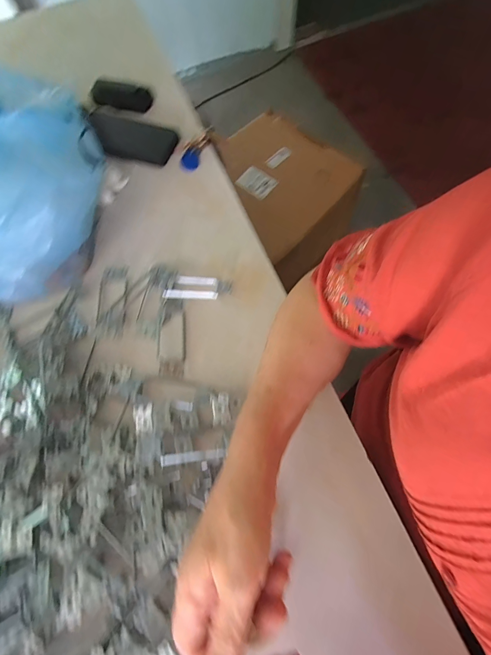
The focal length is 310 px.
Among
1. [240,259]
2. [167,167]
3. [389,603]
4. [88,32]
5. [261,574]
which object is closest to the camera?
[261,574]

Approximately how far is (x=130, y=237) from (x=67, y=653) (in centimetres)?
47.3

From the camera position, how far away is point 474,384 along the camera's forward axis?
0.641ft

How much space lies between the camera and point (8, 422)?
343 millimetres

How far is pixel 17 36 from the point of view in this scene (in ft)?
2.240

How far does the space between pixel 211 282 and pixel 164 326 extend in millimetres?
87

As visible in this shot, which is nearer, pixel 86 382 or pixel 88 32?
pixel 86 382

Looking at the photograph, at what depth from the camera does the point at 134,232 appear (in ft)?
1.535

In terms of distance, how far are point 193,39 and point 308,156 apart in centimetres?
141.6

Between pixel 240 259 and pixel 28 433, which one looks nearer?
pixel 28 433

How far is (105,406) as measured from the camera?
15.00 inches

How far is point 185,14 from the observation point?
5.300 ft

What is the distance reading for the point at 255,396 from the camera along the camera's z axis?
11.00 inches

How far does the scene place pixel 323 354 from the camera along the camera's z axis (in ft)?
1.066

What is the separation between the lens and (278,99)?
59.81 inches

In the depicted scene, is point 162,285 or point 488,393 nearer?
point 488,393

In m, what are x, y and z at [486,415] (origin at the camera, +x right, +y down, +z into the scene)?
(0.148, 0.054, 0.191)

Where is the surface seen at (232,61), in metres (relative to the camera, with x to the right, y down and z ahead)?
(-0.075, -1.505, 1.764)

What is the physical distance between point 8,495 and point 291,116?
1.852m

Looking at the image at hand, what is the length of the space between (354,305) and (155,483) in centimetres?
27.2

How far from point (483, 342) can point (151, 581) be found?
13.56 inches

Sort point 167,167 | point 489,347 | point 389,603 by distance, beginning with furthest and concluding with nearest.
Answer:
point 167,167 → point 389,603 → point 489,347

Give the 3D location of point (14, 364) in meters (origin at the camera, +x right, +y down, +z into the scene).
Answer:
(-0.281, 0.045, 0.378)
